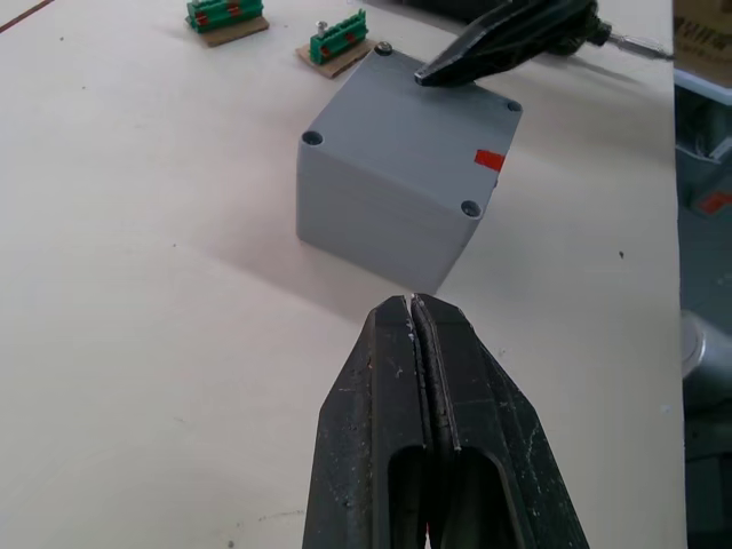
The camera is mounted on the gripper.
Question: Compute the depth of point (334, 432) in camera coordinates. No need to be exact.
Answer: 7 cm

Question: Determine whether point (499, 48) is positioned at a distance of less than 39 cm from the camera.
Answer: yes

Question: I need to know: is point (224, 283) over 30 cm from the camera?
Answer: no

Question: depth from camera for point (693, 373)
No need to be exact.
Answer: 33 cm

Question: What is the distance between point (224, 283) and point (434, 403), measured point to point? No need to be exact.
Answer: 14 cm

